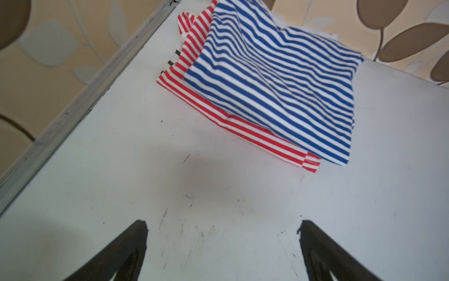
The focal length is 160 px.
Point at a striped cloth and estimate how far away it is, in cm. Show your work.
Location: (276, 75)
Endpoints: (206, 39), (353, 109)
Span in pixels = sqrt((353 - 206)**2 + (109 - 39)**2) = 163 px
Real span ~ 21.4 cm
Depth = focal length * real span / span in pixels = 160 * 21.4 / 163 = 21.0 cm
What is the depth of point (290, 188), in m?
0.209
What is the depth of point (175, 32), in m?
0.296
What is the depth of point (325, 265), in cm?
7.1
